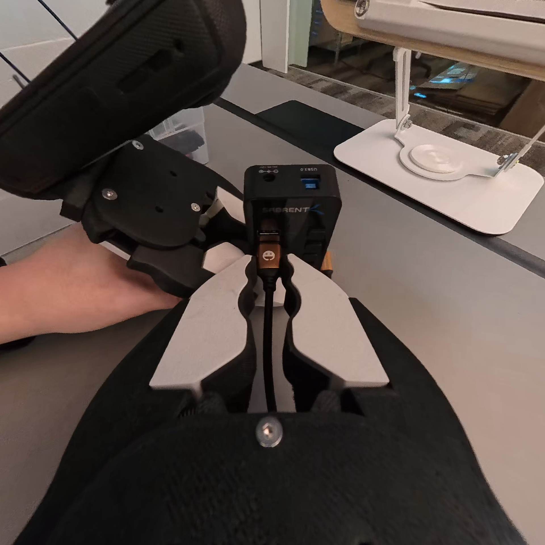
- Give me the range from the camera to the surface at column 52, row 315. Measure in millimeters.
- Estimated at 132mm.
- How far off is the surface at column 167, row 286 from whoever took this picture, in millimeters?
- 116mm, roughly.
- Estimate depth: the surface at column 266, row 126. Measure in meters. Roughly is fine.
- That's 0.37m.
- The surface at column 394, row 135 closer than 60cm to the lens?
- Yes.
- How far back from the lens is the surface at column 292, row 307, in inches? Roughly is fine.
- Approximately 4in.
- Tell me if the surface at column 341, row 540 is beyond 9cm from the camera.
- No.
